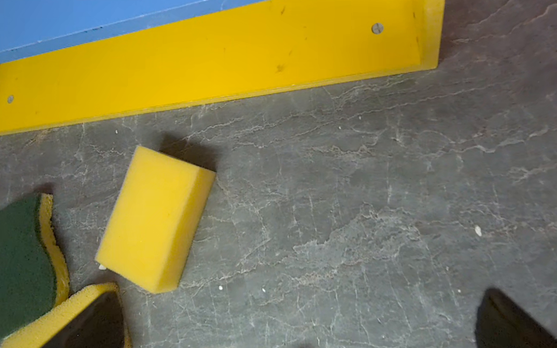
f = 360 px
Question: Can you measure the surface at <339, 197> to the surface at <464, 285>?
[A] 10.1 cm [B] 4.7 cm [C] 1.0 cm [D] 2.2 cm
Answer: [A]

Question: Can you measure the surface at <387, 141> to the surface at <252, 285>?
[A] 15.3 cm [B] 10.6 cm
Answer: [A]

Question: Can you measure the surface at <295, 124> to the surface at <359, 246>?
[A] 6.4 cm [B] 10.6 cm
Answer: [B]

